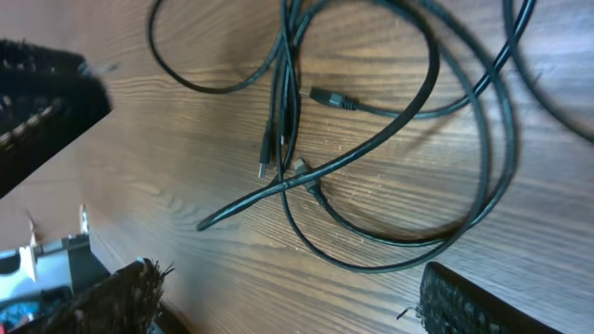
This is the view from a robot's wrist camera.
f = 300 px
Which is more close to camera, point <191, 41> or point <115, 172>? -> point <191, 41>
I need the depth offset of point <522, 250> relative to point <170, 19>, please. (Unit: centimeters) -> -20.3
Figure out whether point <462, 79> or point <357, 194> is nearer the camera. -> point <462, 79>
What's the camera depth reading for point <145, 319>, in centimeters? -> 8.4
